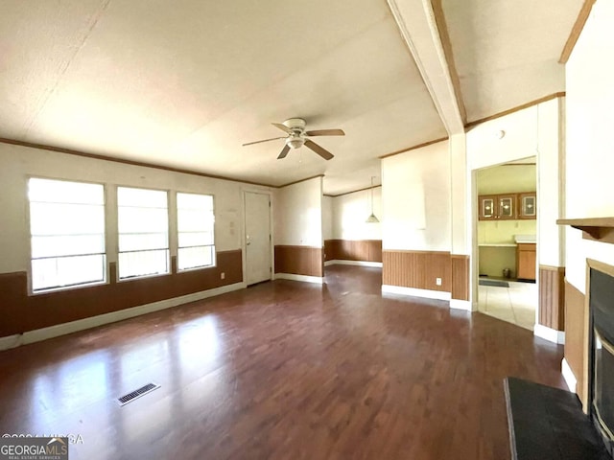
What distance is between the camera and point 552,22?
203 cm

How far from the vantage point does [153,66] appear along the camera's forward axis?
210 centimetres

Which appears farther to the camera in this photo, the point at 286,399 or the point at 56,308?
the point at 56,308

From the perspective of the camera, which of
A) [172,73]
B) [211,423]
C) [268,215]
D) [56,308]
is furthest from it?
[268,215]

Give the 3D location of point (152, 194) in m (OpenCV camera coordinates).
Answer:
(-2.67, -0.62, 4.59)

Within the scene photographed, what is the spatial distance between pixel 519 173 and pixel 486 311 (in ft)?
12.5

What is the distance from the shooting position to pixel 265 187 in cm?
682

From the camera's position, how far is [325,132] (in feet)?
9.77

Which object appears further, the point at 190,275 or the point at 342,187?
the point at 342,187

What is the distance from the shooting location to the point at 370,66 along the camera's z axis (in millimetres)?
2461

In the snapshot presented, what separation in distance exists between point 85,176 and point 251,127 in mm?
2499

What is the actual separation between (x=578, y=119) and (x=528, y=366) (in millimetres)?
2203

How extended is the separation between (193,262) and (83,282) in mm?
1729

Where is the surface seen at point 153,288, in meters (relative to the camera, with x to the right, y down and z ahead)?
(-2.59, 0.99, 4.50)

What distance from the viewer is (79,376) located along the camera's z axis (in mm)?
2506

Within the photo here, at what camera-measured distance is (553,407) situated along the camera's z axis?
6.21 feet

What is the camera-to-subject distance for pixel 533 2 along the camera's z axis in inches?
72.4

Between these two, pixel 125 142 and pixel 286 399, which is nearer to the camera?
pixel 286 399

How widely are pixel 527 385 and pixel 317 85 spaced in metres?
3.21

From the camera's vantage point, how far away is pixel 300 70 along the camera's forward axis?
238 centimetres

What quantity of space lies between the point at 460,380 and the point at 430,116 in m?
3.27

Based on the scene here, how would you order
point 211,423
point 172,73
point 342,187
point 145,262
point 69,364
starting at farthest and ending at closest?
point 342,187 > point 145,262 > point 69,364 > point 172,73 > point 211,423

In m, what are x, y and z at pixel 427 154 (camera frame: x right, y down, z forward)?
(2.19, -1.37, 4.86)
